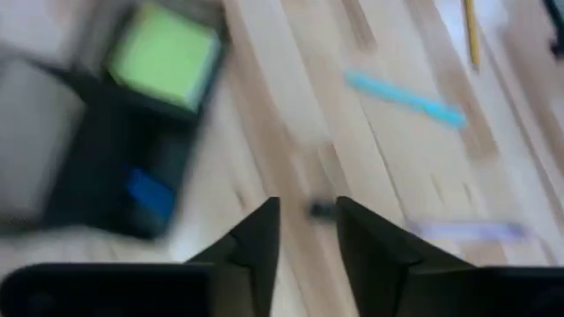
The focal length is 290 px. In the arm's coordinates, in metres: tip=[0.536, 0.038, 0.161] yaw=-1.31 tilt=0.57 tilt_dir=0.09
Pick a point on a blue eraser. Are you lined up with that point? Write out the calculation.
Blue eraser: pixel (148, 194)
Spot straight below the gripper: (277, 217)
Offset right in the picture ≈ -0.111 m
Offset up in the picture ≈ 0.019 m
Picture right, in the arm's axes = (cos(yaw), sin(yaw)) = (cos(-1.31), sin(-1.31)) = (0.258, -0.966)
Picture up, in the arm's axes = (-sin(yaw), cos(yaw)) = (0.966, 0.258)
Move = offset right * picture right + offset up * picture up = -0.111 * (0.258, -0.966) + 0.019 * (0.966, 0.258) = (-0.010, 0.112) m
Target = tip + move = (0.536, 0.038) + (-0.010, 0.112) = (0.526, 0.150) m
Distance to move = sqrt((-0.010)^2 + 0.112^2) = 0.112 m
Lined up (within 0.02 m)? 0.112 >= 0.02, so no
